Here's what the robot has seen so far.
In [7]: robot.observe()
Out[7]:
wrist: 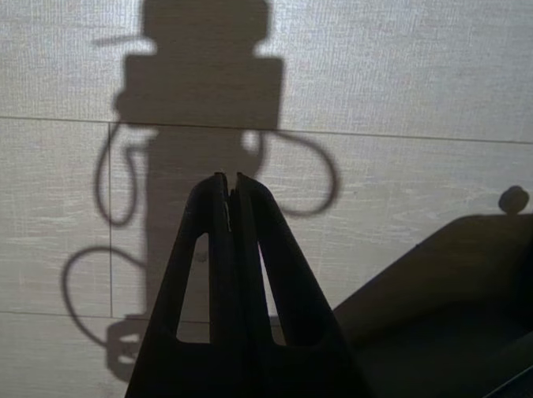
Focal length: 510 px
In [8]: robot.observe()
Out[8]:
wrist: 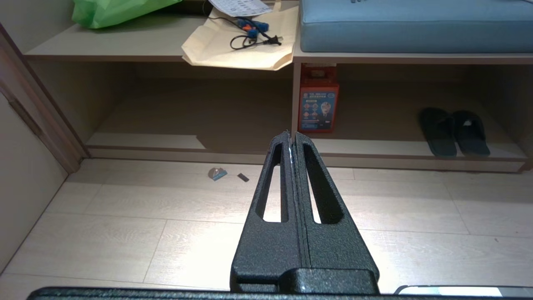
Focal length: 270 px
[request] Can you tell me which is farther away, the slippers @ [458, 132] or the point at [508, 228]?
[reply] slippers @ [458, 132]
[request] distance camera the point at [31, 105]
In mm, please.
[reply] 854
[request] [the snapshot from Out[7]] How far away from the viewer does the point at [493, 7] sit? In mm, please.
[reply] 437
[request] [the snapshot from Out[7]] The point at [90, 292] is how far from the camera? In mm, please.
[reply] 477
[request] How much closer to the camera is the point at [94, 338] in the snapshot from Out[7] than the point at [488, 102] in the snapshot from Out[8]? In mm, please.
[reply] 609
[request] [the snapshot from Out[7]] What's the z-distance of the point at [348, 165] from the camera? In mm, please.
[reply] 467
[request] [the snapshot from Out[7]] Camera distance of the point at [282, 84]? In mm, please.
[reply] 434
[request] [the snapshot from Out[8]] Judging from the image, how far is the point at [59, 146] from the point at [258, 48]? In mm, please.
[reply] 793
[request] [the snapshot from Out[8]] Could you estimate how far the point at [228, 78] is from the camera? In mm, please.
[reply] 1317
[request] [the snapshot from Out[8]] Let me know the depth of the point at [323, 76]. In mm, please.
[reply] 964
